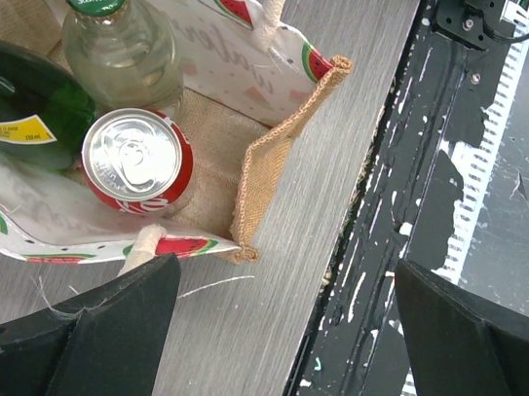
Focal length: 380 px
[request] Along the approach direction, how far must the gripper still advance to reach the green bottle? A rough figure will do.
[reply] Roughly 9 cm
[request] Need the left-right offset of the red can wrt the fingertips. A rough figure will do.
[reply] 9 cm to the left
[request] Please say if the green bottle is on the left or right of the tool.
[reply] Left
